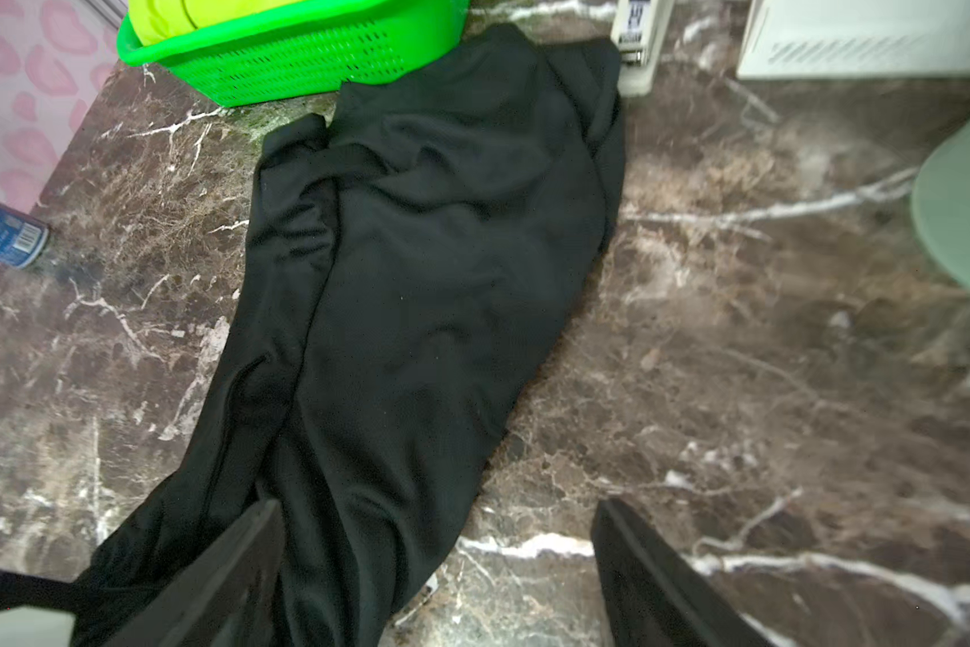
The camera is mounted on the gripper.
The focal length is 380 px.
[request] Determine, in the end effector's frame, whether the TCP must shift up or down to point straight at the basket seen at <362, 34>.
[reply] Go up.
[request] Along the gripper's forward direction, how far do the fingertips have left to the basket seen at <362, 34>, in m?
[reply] The basket seen at <362, 34> is 0.294 m ahead.
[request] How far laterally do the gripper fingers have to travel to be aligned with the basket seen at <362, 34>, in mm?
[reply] I'd say 58 mm left.
